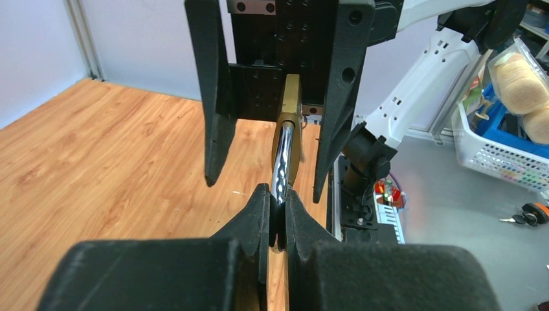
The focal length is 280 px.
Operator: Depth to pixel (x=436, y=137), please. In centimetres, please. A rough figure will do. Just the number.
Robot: 79
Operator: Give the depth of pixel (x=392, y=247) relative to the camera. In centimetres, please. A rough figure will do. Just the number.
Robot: 3
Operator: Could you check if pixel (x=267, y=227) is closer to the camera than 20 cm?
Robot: yes
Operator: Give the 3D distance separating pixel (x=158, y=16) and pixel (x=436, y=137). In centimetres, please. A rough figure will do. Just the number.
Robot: 83
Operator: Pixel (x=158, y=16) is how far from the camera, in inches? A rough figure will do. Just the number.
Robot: 28
